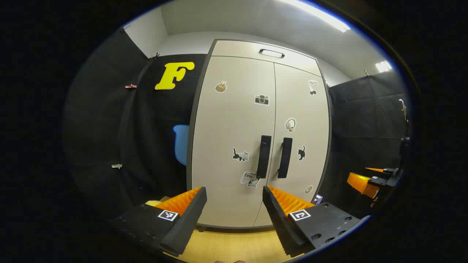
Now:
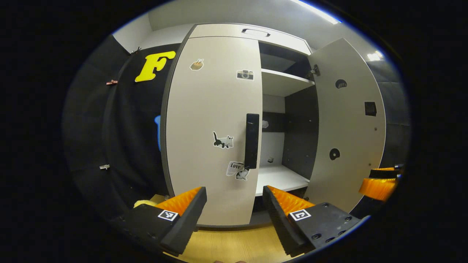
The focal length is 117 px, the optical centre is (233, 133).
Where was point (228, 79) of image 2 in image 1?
[247, 103]
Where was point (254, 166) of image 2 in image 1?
[264, 176]
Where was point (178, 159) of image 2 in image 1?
[200, 168]
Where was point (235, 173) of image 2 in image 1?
[248, 181]
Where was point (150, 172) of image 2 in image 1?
[163, 175]
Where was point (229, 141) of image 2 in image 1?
[245, 155]
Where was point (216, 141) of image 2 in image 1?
[235, 155]
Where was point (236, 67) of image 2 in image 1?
[254, 92]
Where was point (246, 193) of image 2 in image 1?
[255, 198]
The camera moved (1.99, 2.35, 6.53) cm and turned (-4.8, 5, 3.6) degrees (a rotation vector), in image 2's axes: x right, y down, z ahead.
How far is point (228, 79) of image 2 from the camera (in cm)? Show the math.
In image 1: (247, 103)
Lens distortion: too large to triangulate
Estimated depth: about 27.5 cm
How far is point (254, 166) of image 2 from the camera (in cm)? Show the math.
In image 1: (264, 176)
Lens distortion: too large to triangulate
Estimated depth: about 26.4 cm
